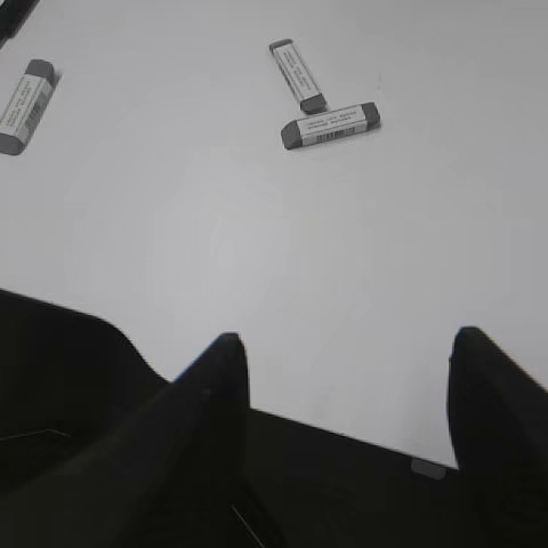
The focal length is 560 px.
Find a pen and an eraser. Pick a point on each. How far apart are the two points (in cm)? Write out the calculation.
Pen: at (7, 19), depth: about 38.0 cm
Eraser: at (357, 119), depth: about 36.5 cm
Difference across the image: about 24.6 cm
Depth difference = 38.0 - 36.5 = 1.5 cm
Straight-line distance = sqrt(difference across the image^2 + depth difference^2) = sqrt(24.6^2 + 1.5^2) = 24.6 cm
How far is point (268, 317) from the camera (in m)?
0.327
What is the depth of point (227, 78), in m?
0.382
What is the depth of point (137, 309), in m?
0.325
